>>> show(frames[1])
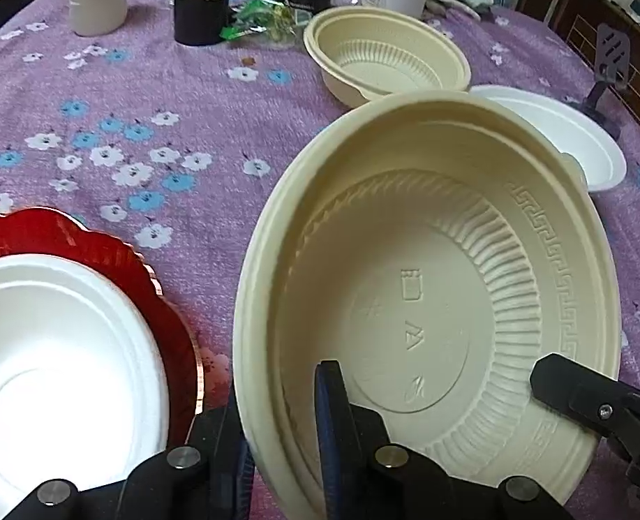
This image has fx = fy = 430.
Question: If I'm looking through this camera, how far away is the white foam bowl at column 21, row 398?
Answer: around 15.9 cm

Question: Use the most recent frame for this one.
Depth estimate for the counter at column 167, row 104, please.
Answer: around 31.4 cm

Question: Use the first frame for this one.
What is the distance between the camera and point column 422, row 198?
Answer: around 15.3 cm

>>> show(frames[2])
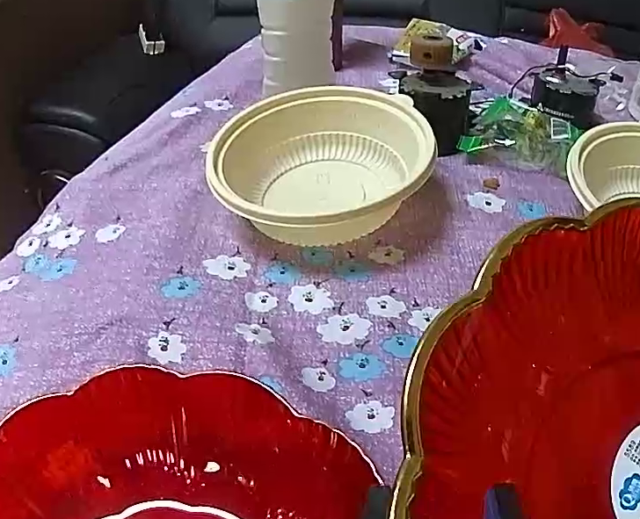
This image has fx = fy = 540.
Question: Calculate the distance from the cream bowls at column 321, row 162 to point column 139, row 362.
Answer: around 20.7 cm

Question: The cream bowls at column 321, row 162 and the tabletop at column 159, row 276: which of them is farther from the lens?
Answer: the cream bowls

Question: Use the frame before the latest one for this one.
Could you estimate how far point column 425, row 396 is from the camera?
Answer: around 15.0 cm

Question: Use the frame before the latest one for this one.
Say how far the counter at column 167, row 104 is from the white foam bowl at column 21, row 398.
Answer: around 24.7 cm

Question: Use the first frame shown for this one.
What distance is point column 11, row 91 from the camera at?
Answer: around 28.9 cm

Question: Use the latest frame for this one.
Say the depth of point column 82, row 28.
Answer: around 138.2 cm

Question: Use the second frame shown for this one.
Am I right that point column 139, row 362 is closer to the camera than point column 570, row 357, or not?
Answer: no

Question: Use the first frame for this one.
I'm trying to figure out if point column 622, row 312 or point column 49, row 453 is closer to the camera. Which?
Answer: point column 49, row 453

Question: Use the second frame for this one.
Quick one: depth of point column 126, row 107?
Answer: around 127.8 cm

